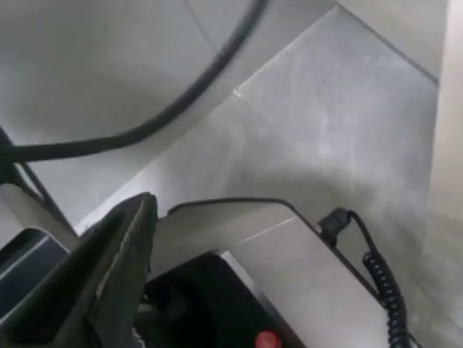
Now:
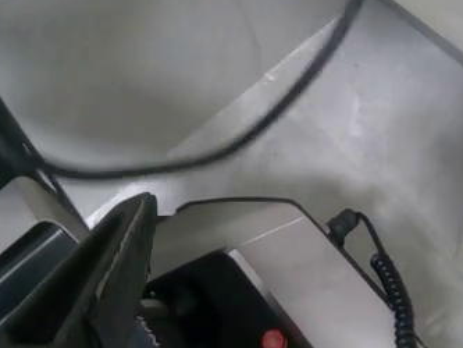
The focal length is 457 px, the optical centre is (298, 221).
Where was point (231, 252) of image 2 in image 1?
[223, 254]
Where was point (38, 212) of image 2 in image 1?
[23, 219]
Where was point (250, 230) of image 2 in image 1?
[242, 231]
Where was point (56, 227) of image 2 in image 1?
[42, 234]
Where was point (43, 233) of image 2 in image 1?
[30, 240]
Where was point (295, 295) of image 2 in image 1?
[287, 296]
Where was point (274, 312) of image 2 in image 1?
[267, 313]
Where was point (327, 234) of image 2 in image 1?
[319, 233]
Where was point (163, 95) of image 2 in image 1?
[152, 96]
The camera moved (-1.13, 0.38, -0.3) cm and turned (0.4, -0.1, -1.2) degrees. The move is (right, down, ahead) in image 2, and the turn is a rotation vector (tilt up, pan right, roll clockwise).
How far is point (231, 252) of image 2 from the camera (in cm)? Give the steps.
Match in image 1: (223, 254)
Lens distortion: small
Corrected for the turn = (223, 254) rotated by (-0.4, 0.1, 1.2) degrees = (223, 256)
Parallax in x = 223 - 231 = -8 px, too small to triangulate
Depth by eye ≈ 61.0 cm
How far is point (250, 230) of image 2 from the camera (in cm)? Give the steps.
Match in image 1: (242, 231)
Lens distortion: small
Corrected for the turn = (242, 231) rotated by (-0.4, 0.1, 1.2) degrees = (243, 233)
Parallax in x = 243 - 250 = -7 px, too small to triangulate
Depth by eye ≈ 62.5 cm
